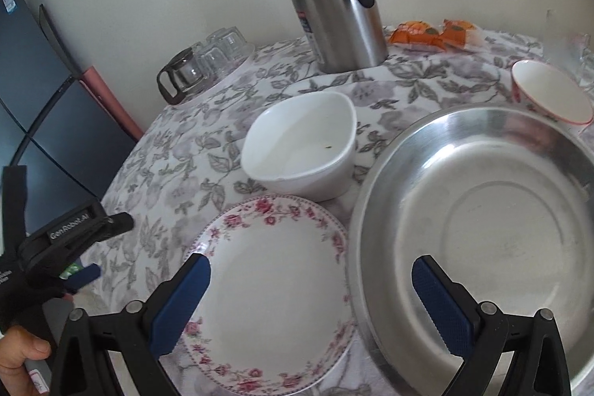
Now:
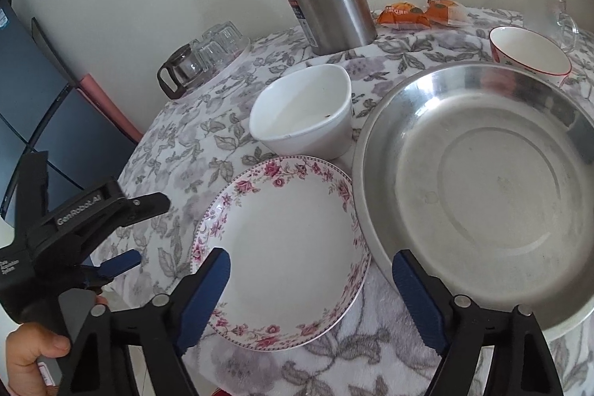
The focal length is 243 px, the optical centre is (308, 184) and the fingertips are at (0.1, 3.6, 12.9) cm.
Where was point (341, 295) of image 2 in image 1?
[325, 351]
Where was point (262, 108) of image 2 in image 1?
[256, 137]
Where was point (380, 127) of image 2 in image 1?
[386, 174]
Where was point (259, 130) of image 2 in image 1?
[250, 164]
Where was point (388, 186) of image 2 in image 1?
[387, 241]
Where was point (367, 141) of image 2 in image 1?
[371, 190]
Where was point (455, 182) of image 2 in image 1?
[459, 244]
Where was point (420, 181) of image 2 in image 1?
[422, 238]
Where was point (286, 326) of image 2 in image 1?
[268, 372]
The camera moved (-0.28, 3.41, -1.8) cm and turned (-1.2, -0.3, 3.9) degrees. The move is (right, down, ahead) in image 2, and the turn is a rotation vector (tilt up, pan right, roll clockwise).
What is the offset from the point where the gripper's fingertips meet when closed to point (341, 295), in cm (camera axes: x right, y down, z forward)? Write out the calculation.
Match in image 1: (325, 351)
Lens distortion: too large to triangulate
Estimated depth ≈ 16.5 cm
Right of the camera ≈ 2.4 cm
Down from the camera ≈ 8.1 cm
Offset = (right, down, depth) - fingertips = (2.4, 8.1, 16.5) - (0.1, 3.6, 12.9) = (2.3, 4.5, 3.6) cm
Would closing now pinch that exact spot? no
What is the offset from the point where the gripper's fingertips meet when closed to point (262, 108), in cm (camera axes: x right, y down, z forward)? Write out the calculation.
Match in image 1: (256, 137)
Lens distortion: too large to triangulate
Estimated depth ≈ 26.1 cm
Right of the camera ≈ -5.2 cm
Down from the camera ≈ -8.6 cm
Offset = (right, down, depth) - fingertips = (-5.2, -8.6, 26.1) - (0.1, 3.6, 12.9) = (-5.3, -12.2, 13.2) cm
Would closing now pinch that exact spot? no
